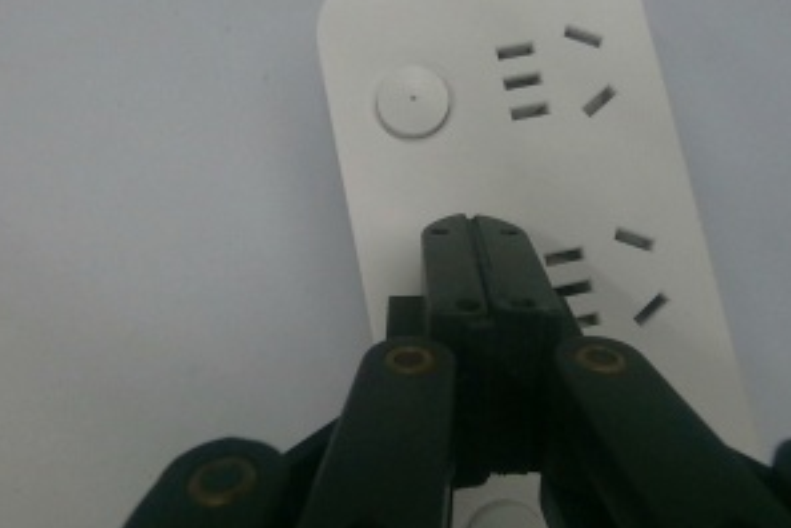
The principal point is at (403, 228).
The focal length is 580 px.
Could you estimate the x, y, z coordinates of the round button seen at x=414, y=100 relative to the camera? I'd like them in millimeters, and the axes are x right, y down, z forward.
=> (2, -25, 112)
Estimate the offset from the camera to the white power strip in millimeters, expressed along x right, y down, z forward.
=> (19, -22, 112)
